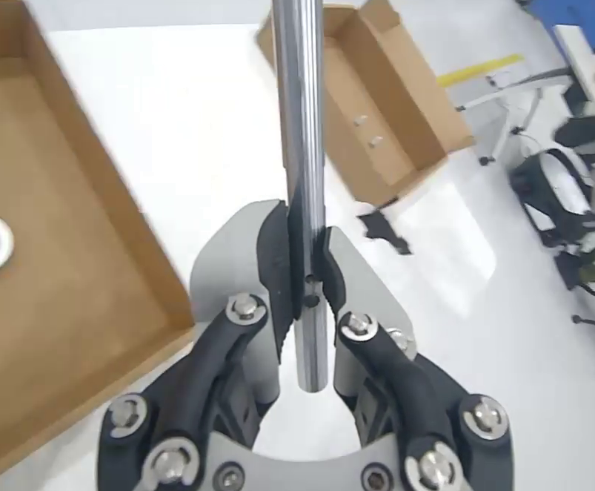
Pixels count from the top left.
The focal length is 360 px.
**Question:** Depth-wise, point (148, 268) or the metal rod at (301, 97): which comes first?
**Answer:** metal rod at (301, 97)

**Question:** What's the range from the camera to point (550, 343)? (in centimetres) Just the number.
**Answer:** 223.7

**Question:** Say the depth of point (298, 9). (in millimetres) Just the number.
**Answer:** 98

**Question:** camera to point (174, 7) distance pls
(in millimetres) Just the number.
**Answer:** 1321

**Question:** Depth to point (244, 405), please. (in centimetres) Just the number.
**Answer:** 9.1

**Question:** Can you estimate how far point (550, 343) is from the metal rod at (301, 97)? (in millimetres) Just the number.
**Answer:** 2721

